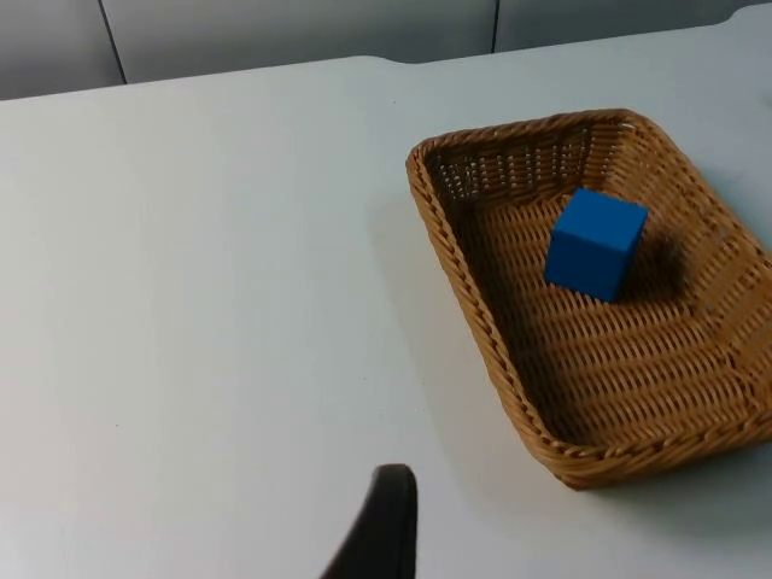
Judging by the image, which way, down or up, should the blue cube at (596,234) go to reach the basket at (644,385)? down
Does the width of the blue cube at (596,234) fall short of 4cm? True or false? false
